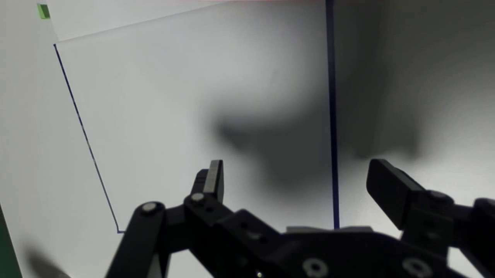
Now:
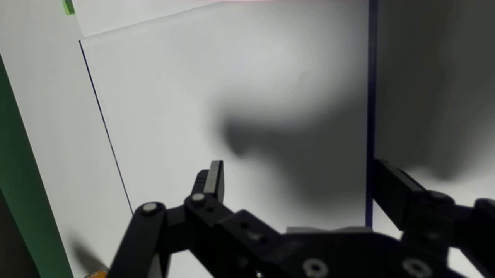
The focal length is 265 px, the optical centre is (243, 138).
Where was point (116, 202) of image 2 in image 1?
[82, 207]
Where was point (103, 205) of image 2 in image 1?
[67, 211]
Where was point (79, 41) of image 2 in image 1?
[54, 44]
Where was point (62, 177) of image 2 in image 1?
[21, 183]
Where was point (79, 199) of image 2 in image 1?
[39, 205]
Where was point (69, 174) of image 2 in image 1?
[29, 180]
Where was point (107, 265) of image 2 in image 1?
[68, 275]
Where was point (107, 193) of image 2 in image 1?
[72, 198]
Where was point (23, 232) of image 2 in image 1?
out of view
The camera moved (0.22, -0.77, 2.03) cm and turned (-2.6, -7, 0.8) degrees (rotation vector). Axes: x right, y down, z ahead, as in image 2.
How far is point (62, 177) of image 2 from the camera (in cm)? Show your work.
In image 1: (21, 183)
Lens distortion: small
Corrected for the turn = (21, 183) rotated by (2.6, 7, -0.8) degrees = (73, 170)
Disparity in x = 73 − 62 = 11 px
Pixels from centre = 73 − 243 = -170 px
Depth = (focal length × move right − pixels from centre × move ahead) / disparity = (265 × 0.22 − (-170) × 2.03) / 11 = (58.3 − (-345.1)) / 11 = 403.4 / 11 = 36.7 cm
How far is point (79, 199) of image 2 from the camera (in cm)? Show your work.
In image 1: (39, 205)
Lens distortion: small
Corrected for the turn = (39, 205) rotated by (2.6, 7, -0.8) degrees = (89, 190)
Disparity in x = 89 − 79 = 10 px
Pixels from centre = 89 − 243 = -154 px
Depth = (focal length × move right − pixels from centre × move ahead) / disparity = (265 × 0.22 − (-154) × 2.03) / 10 = (58.3 − (-312.62)) / 10 = 370.92 / 10 = 37.1 cm
